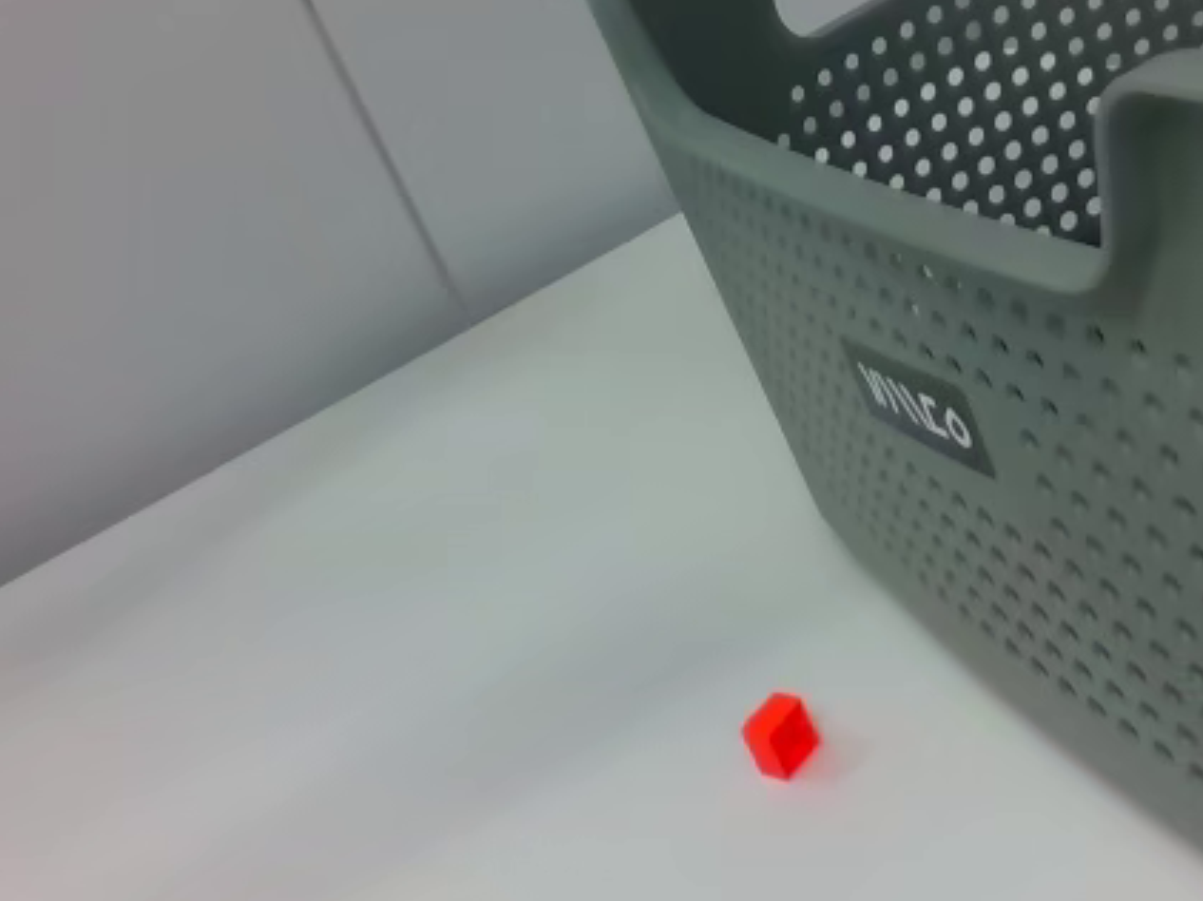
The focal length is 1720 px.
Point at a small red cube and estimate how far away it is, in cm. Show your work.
Position in the image: (779, 737)
Opposite edges: (756, 711), (805, 759)
Span in the image = √((805 - 756)² + (759 - 711)²) = 69 px
Actual span ≈ 1.8 cm
Depth = focal length × actual span / span in the image = 1720 × 1.8 / 69 = 44.9 cm
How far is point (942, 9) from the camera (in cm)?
50.7
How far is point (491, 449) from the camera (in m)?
0.651
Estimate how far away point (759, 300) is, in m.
0.416
